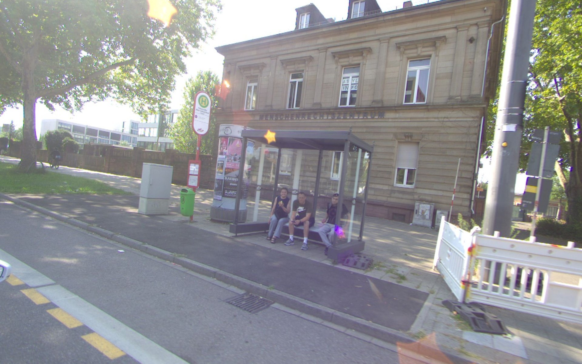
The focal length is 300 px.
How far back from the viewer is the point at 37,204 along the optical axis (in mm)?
8665

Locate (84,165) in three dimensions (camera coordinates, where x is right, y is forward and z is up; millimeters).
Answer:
(-21668, 31211, 2481)

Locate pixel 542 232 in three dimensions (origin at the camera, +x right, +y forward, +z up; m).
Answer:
(16.21, 19.36, -2.65)

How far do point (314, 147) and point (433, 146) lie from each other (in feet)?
28.3

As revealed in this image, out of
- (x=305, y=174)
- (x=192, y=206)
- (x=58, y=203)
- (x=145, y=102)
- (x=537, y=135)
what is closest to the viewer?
(x=537, y=135)

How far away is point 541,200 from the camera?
5.73 meters

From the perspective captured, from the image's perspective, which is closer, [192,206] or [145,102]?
[192,206]

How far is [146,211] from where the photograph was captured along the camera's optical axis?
342 inches

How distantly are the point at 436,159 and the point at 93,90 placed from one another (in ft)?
82.1

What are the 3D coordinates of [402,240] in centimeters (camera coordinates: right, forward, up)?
(348, 941, -152)

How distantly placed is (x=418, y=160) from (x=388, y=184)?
1.75 m

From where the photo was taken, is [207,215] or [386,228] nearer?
[207,215]

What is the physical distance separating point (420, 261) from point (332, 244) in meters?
2.08

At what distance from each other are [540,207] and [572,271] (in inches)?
99.0

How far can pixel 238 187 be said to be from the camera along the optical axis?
7.08 meters

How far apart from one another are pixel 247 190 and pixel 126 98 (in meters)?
22.3

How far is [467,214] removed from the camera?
12669 mm

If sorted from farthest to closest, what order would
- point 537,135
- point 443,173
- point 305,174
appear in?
point 305,174 → point 443,173 → point 537,135

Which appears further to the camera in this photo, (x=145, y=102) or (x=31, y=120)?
(x=145, y=102)

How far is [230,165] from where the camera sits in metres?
8.71

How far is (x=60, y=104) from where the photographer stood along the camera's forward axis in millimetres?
28491

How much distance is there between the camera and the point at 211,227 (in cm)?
795

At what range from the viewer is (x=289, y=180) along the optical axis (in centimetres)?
1758
